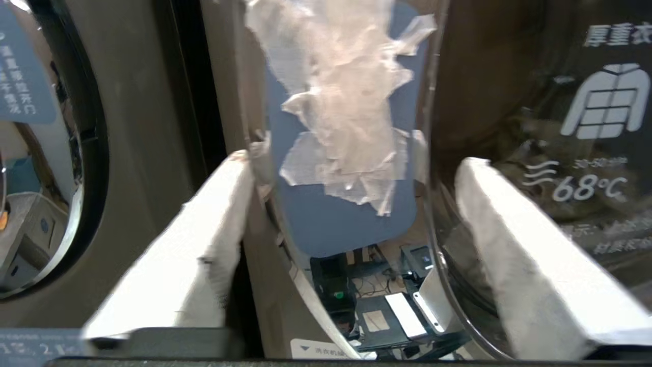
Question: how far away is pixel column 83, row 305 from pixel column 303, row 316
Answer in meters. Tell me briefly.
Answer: Going straight from pixel column 303, row 316 to pixel column 83, row 305 covers 0.272 m.

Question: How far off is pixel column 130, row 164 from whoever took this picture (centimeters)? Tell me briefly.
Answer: Pixel column 130, row 164 sits 34.1 cm from the camera.

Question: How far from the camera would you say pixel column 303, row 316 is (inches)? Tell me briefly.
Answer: From the viewpoint of this photo, pixel column 303, row 316 is 14.9 in away.

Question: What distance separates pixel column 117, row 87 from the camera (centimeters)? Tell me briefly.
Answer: Pixel column 117, row 87 sits 30.3 cm from the camera.

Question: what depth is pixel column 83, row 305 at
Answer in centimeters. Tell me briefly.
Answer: The distance between the lens and pixel column 83, row 305 is 40.6 cm.

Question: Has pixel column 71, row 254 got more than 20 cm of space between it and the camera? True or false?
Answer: True.

